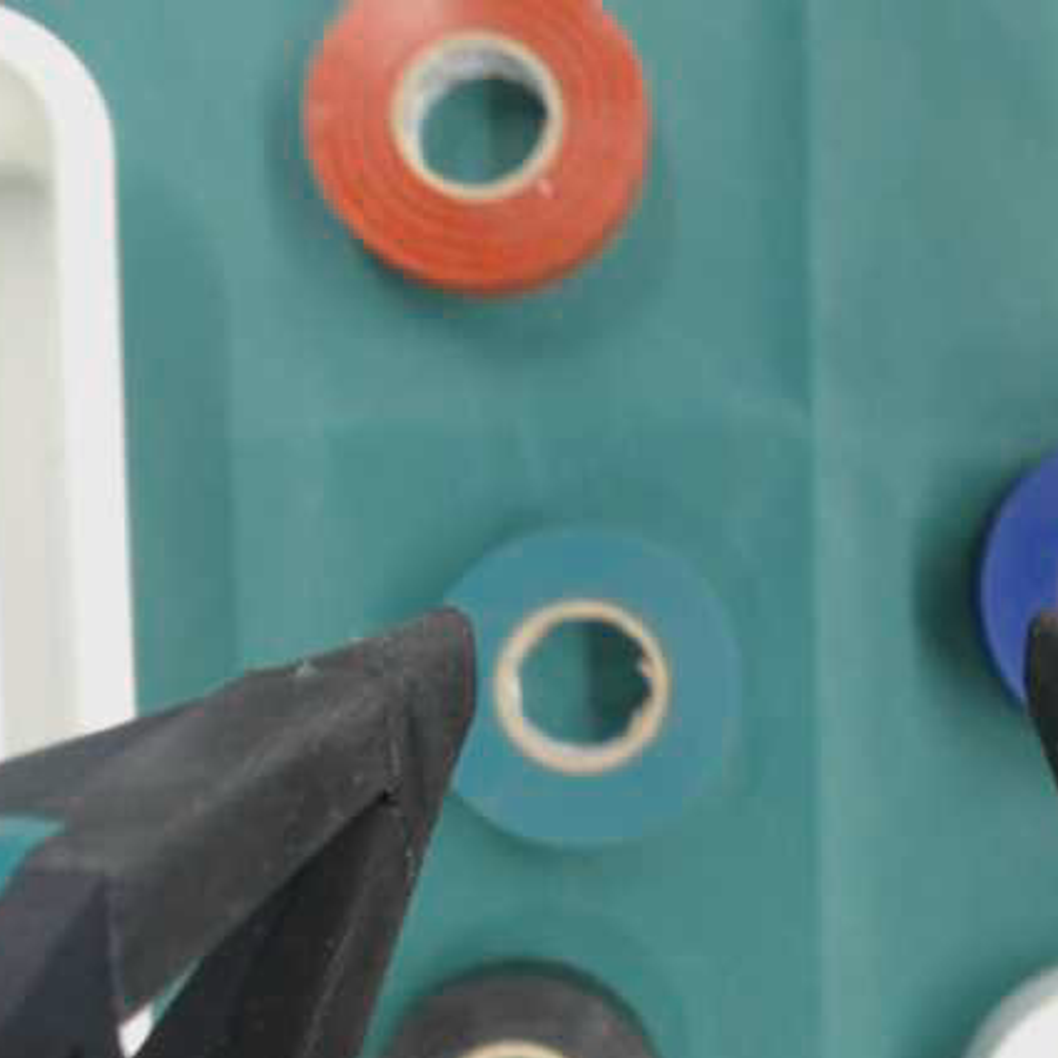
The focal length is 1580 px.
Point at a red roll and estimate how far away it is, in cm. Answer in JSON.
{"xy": [509, 235], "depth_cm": 35.3}
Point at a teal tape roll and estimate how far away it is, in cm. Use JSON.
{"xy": [566, 795], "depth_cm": 35.4}
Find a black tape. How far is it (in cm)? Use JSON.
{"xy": [538, 1006], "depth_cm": 35.0}
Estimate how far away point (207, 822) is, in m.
0.10
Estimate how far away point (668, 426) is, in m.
0.37
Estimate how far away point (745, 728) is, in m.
0.37
